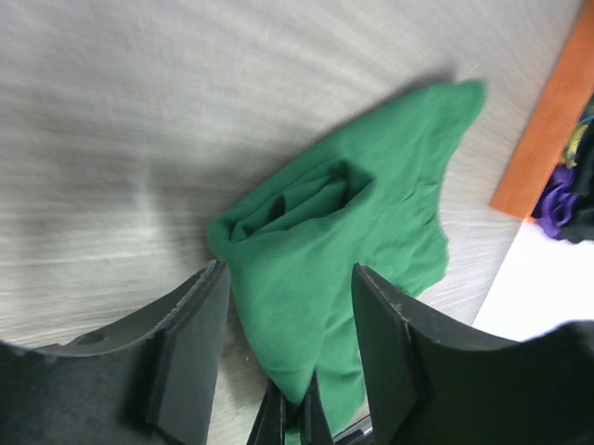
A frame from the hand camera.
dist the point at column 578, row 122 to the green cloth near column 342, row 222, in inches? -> 16.2
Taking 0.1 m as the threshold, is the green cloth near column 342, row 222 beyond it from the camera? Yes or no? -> yes
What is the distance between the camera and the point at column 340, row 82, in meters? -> 0.218
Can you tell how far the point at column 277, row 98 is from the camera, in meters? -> 0.193
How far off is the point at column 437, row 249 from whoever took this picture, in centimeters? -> 38.0
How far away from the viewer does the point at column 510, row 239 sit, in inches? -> 25.3
